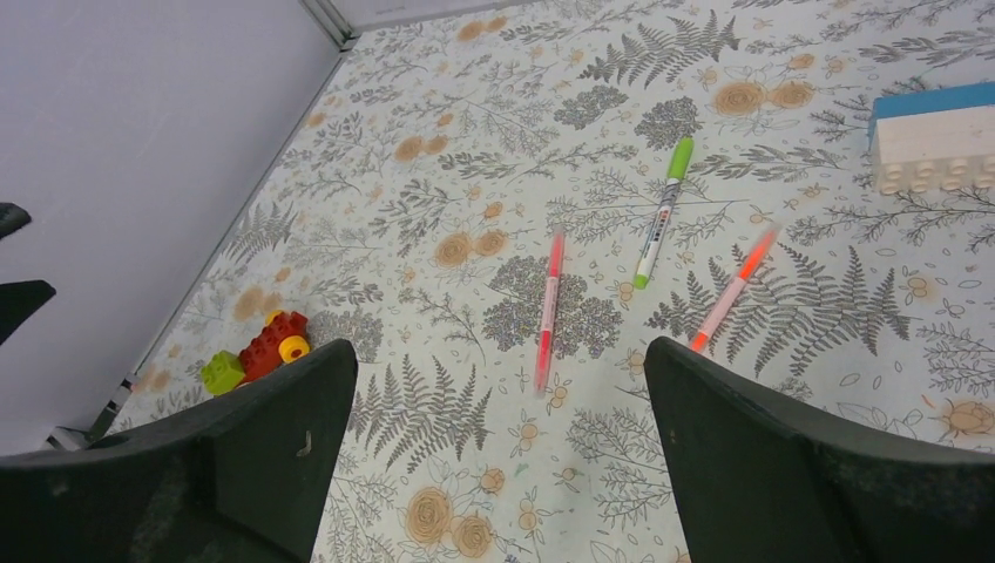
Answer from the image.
Along the gripper's pointing direction, how far is the fingertip plane from the pink pen at (543, 358)? -> 5.0 in
In the approach direction, what's the distance between the fingertips and the white label at (550, 280)? -> 7.5 in
Compute the lateral displacement of the white label at (550, 280) from the center of the fingertips. -> right: 1.6 in
Estimate the left/right move needed to align the gripper with the pink pen at (543, 358). -> right: 1.3 in
